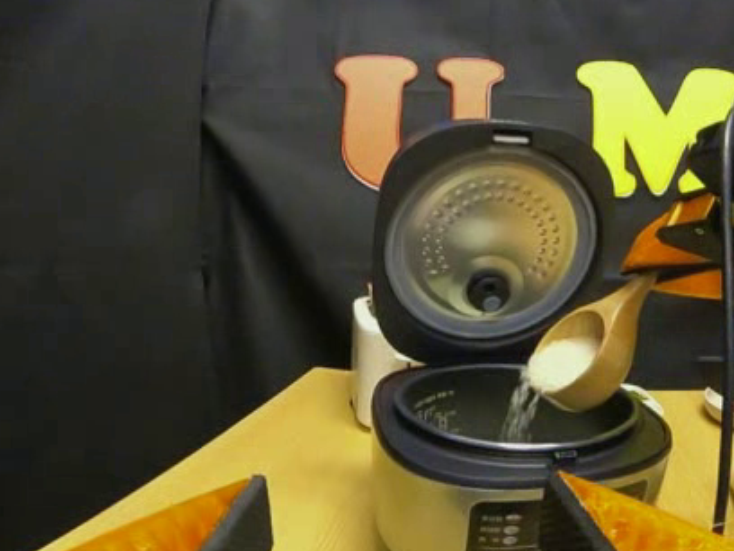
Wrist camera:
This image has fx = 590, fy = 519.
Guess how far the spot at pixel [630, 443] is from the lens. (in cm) about 36 centimetres
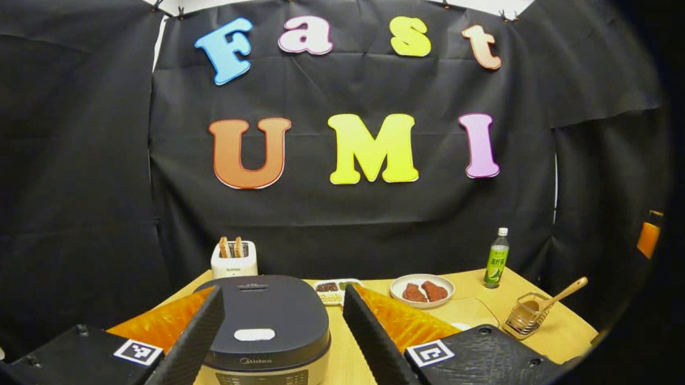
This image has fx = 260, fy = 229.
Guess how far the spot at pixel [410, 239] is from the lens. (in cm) about 102 centimetres
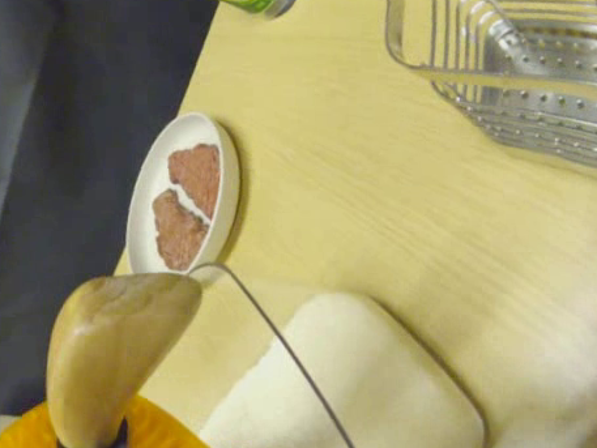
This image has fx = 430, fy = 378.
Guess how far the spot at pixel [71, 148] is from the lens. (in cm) about 61 centimetres
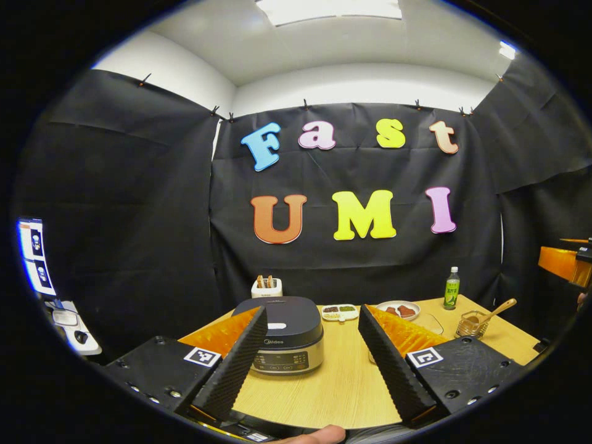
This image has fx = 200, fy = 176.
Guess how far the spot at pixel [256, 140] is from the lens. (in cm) about 118 centimetres
